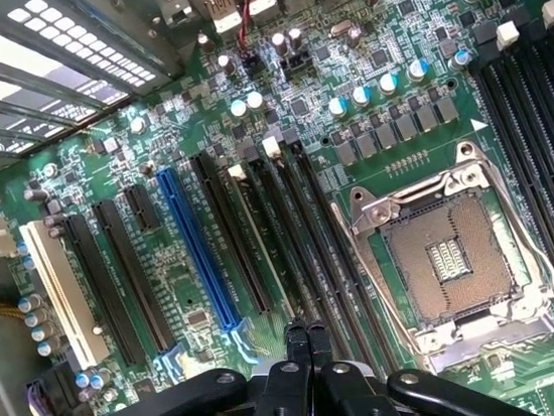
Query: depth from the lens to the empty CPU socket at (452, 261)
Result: It's 0.196 m away.
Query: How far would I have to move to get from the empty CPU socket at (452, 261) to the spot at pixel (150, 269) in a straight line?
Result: About 0.160 m apart.
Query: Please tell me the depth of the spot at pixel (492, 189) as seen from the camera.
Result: Maybe 0.193 m.
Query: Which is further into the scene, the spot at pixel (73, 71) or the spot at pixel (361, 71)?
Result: The spot at pixel (361, 71) is further.
